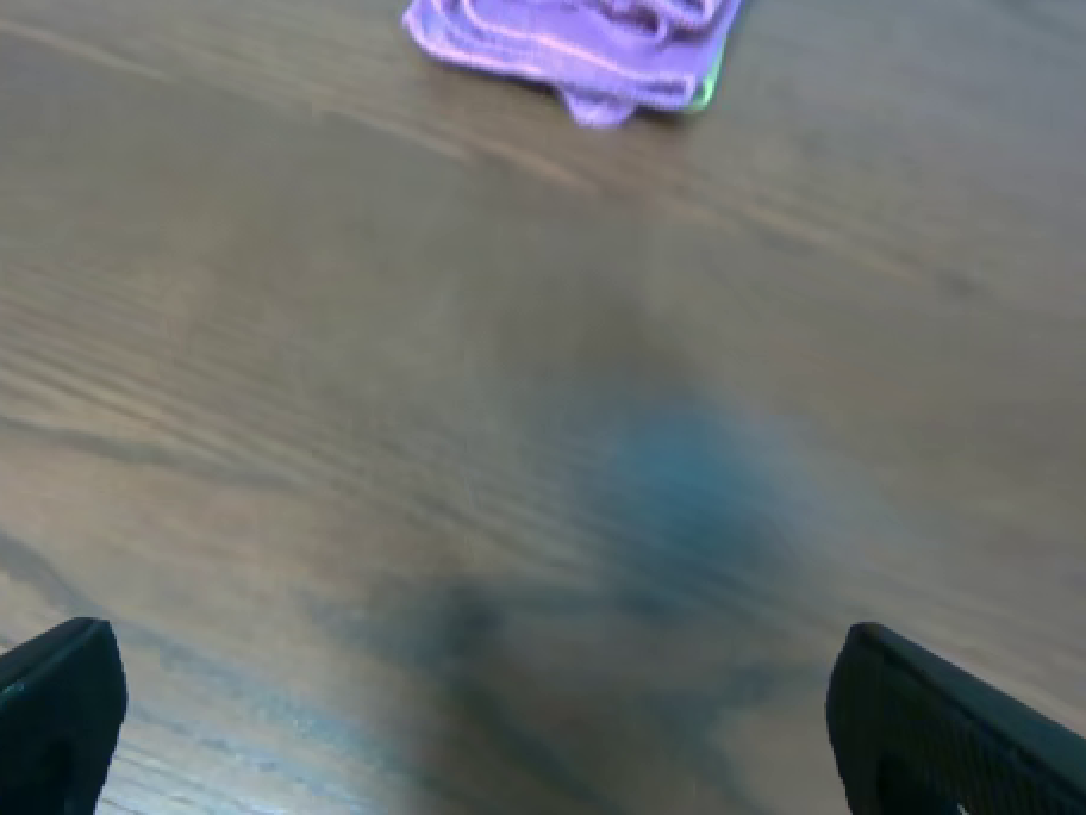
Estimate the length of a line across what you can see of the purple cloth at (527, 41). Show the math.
Physical size ≈ 14.6 cm
Edges: (417, 41), (722, 41)
Size in the image = 722 - 417 = 305 px
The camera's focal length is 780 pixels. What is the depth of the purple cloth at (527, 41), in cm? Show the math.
Depth = focal length × physical size / size in the image = 780 × 14.6 / 305 = 37.3 cm
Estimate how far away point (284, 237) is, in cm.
34.0
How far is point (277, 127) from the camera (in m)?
0.373
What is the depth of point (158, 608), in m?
0.260
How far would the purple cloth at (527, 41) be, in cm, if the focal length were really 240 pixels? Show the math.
Depth = focal length × physical size / size in the image = 240 × 14.6 / 305 = 11.5 cm
